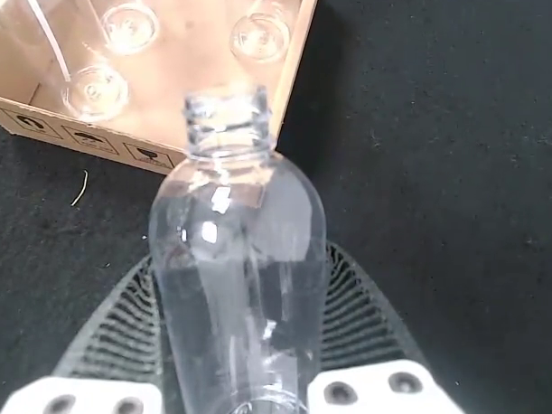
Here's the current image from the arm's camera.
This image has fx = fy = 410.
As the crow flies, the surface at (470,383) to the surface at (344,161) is 5 inches.
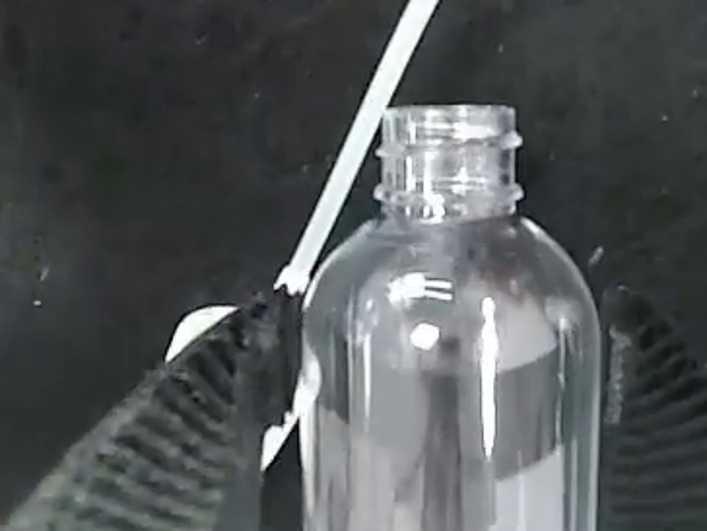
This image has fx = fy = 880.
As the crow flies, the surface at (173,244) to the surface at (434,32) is 2 inches.
